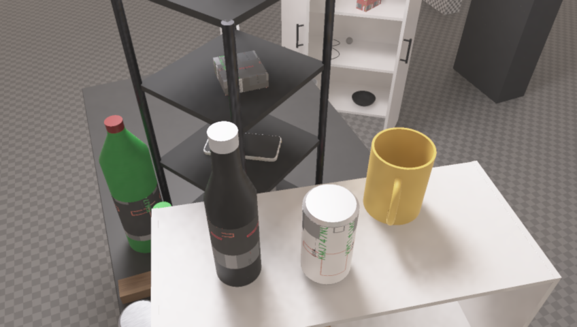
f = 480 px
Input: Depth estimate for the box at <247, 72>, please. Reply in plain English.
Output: Looks like 775 mm.
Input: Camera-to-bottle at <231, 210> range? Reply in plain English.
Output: It's 511 mm away.
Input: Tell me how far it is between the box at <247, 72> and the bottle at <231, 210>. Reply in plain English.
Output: 331 mm or so.
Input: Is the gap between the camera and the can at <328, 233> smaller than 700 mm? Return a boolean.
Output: true
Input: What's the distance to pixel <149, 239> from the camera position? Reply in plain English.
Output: Approximately 961 mm.
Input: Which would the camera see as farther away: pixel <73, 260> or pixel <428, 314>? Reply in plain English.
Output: I'd go with pixel <73, 260>.
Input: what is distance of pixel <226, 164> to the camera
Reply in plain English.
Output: I'd say 482 mm.
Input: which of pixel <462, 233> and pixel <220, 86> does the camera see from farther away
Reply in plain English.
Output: Pixel <220, 86>, it's more distant.
